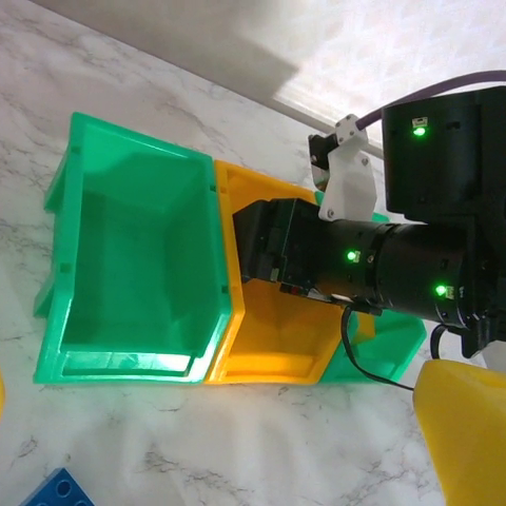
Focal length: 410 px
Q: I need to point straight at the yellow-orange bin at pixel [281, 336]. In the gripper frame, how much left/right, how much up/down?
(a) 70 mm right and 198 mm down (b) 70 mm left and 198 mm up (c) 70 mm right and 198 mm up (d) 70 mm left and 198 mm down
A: (a) 70 mm right and 198 mm down
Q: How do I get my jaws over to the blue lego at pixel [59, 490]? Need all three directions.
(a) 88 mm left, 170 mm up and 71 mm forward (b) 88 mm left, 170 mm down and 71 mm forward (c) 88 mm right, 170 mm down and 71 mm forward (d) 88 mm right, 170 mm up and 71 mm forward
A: (b) 88 mm left, 170 mm down and 71 mm forward
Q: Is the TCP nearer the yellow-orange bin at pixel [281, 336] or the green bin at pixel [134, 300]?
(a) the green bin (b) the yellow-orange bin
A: (a) the green bin
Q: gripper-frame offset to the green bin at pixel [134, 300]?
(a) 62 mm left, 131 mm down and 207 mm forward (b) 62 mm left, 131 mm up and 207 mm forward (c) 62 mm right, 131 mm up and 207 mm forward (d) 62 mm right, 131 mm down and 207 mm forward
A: (a) 62 mm left, 131 mm down and 207 mm forward
